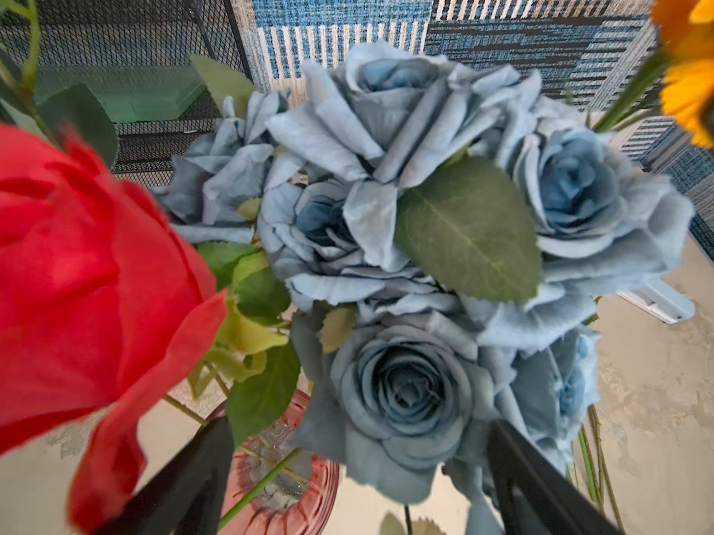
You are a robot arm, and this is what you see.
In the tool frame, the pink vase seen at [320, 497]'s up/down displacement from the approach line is 12.2 cm down.
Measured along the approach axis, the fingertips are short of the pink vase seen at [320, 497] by 4.6 cm.
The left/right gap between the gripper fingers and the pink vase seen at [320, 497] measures 3.1 cm to the left.
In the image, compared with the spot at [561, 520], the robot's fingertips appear higher.
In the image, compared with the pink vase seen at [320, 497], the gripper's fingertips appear higher.
